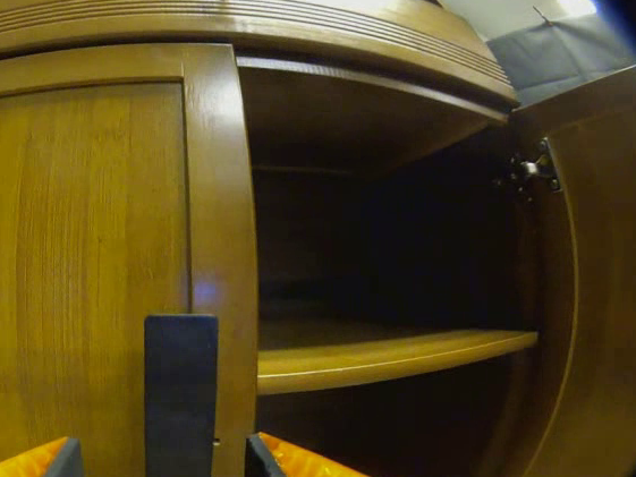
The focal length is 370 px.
Verify: the surface at (42, 58) has smaller depth from the camera than the surface at (440, 429). Answer: Yes
Who is nearer to the camera, the surface at (96, 33) or the surface at (155, 474)? Answer: The surface at (155, 474)
Give me the direct distance from the surface at (96, 33) to the surface at (42, 58). (in meters) No need to be exact. Answer: 0.04m
Give me the range from the camera to the surface at (103, 10). (in meters) No need to be exact. Answer: 0.17m
Tell me the distance between the surface at (103, 10) and the surface at (440, 429). (in meters) No need to be exact. Answer: 0.54m
Tell me the distance between the camera and the surface at (124, 291). (in meters) No need to be exact. Answer: 0.15m
Could you check if the surface at (0, 331) is closer to the camera than 0.05m? Answer: No
